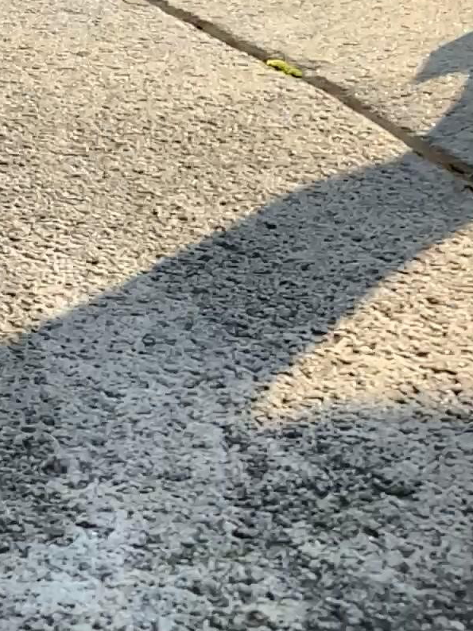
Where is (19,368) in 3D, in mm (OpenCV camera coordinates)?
(-115, 28, 662)

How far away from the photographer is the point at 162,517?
0.55 metres

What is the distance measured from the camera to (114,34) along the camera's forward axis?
4.29 ft

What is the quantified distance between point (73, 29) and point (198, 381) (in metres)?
0.77

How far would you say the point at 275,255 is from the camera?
2.59ft

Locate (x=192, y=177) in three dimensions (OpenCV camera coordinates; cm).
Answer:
(-3, -10, 90)

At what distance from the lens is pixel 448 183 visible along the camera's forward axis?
2.98ft

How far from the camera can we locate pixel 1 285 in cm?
75

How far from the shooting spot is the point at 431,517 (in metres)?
0.56

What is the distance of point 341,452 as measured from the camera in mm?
602

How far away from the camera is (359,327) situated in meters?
0.71

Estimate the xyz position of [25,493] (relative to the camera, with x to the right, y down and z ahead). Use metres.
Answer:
(-0.10, 0.08, 0.57)

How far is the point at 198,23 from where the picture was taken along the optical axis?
1.37 meters
